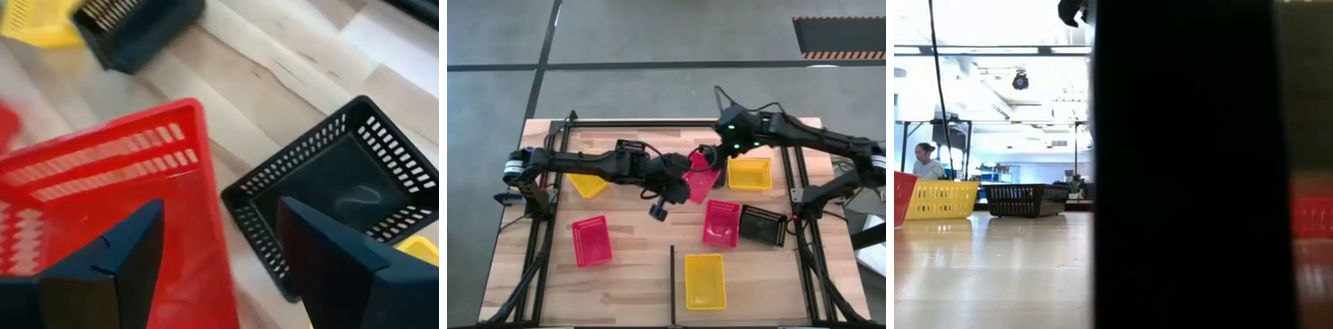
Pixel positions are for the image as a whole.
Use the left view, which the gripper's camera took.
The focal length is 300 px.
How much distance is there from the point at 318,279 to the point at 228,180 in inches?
9.99

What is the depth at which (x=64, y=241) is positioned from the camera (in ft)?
1.12

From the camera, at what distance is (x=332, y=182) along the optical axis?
0.31 m

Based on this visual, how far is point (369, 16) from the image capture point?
322 mm

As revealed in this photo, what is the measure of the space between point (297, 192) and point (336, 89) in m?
0.11

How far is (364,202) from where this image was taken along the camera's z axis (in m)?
0.30

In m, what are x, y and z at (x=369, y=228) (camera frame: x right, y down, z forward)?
(0.142, 0.060, 0.291)

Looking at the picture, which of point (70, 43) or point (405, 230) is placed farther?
point (70, 43)

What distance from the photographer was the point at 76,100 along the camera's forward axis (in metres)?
0.41

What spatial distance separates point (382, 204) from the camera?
291mm

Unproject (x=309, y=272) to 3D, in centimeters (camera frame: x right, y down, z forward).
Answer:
(2.5, 3.1, 8.7)

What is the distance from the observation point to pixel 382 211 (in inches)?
11.42

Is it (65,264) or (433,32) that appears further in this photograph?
(433,32)

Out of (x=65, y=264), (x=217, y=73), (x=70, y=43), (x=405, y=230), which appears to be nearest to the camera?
(x=65, y=264)

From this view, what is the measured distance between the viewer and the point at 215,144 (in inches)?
13.59

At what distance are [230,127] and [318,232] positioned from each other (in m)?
0.27

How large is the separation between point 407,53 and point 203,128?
0.764 feet

